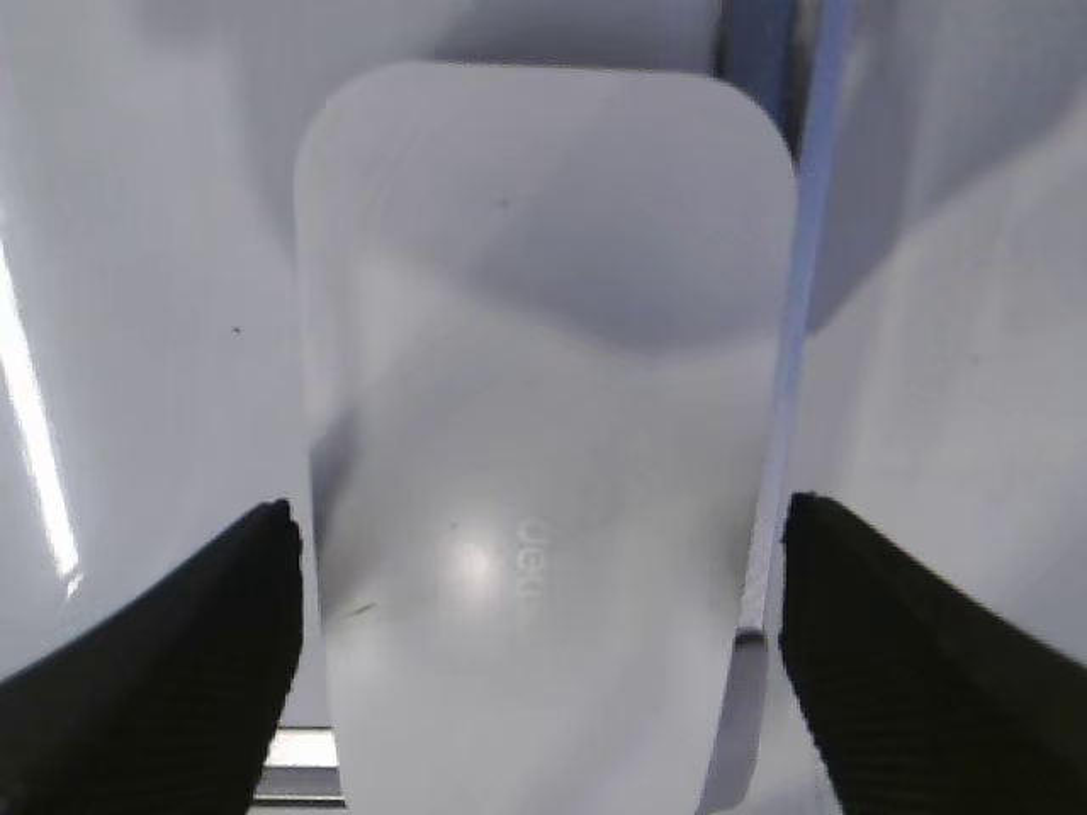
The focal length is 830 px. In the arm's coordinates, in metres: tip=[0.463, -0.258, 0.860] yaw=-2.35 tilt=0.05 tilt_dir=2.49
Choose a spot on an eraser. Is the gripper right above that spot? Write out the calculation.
Eraser: pixel (544, 425)
Spot straight below the gripper: (539, 551)
Gap right in the picture ~ 0.002 m
Gap up in the picture ~ 0.023 m
Picture right, in the arm's axes = (cos(yaw), sin(yaw)) = (cos(-2.35), sin(-2.35)) = (-0.703, -0.711)
Picture up, in the arm's axes = (-sin(yaw), cos(yaw)) = (0.711, -0.703)
Move = gap right * picture right + gap up * picture up = 0.002 * (-0.703, -0.711) + 0.023 * (0.711, -0.703) = (0.015, -0.018) m
Goal = tip + move = (0.463, -0.258) + (0.015, -0.018) = (0.478, -0.276) m
Length of the move = sqrt(0.015**2 + (-0.018)**2) = 0.023 m
Lined up (within 0.02 m)? 0.023 >= 0.02, so no
